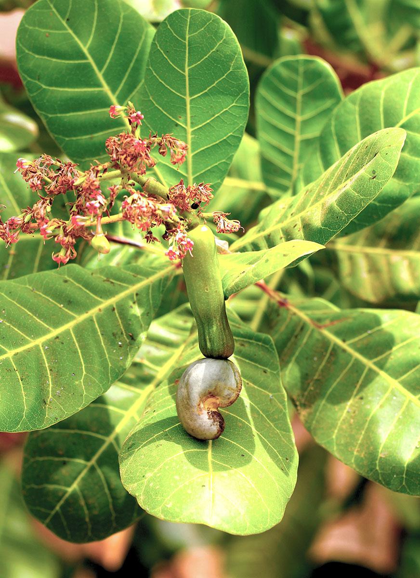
**Would you mind estimating how wide the shaded leaf at (224, 462) is?
1. 4.1 centimetres 2. 6.9 centimetres**
2

**At what distance from the camera does the large green leaf at (98, 445) appear?
1. 29.6 centimetres 2. 83.0 centimetres 3. 41.7 centimetres 4. 58.9 centimetres**
3

**Compared to 5 centimetres, is the grey-green nut shell wider?
1. No 2. Yes**
1

**Could you tell me how far apart the grey-green nut shell at (207, 396) and the large green leaf at (98, 445) really are?
1. 10.9 centimetres 2. 6.0 centimetres**
1

**What is the longest measurement of the grey-green nut shell?
1. 4.8 centimetres 2. 3.0 centimetres 3. 7.5 centimetres 4. 11.9 centimetres**
2

**camera to the shaded leaf at (224, 462) distance pls
1. 32.8 centimetres 2. 52.9 centimetres 3. 85.3 centimetres 4. 20.4 centimetres**
1

